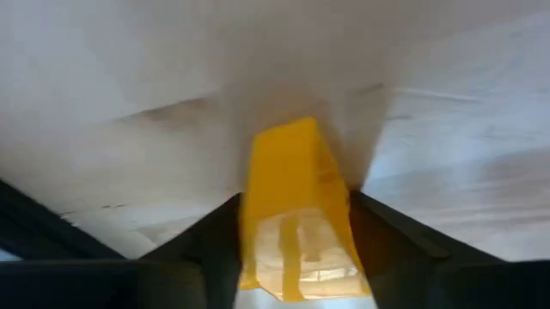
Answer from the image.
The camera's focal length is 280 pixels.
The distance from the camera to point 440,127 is 81 millimeters.
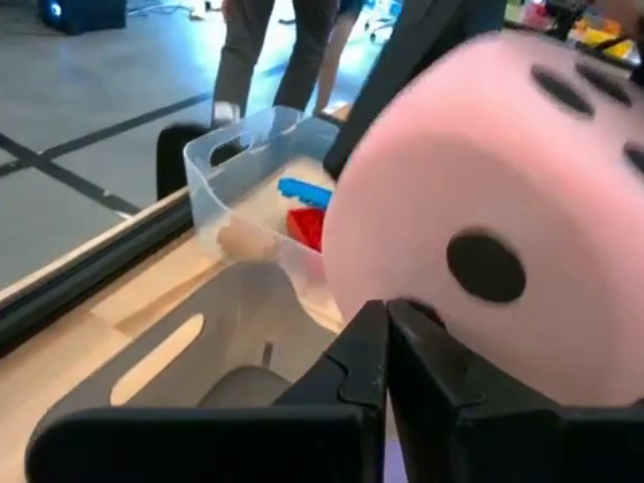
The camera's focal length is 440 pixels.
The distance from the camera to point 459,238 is 86 millimeters.
